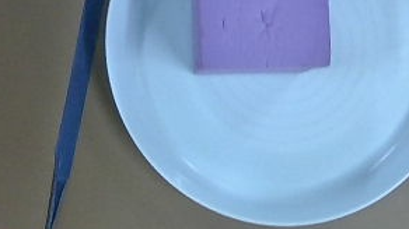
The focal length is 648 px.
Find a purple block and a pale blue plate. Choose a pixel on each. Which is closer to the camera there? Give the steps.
Purple block: at (261, 3), depth ≈ 28.7 cm
Pale blue plate: at (401, 126), depth ≈ 35.8 cm
Compare the depths: 28.7 < 35.8
Closer: purple block
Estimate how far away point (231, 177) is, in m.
0.351
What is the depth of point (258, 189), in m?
0.352
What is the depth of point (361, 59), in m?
0.355
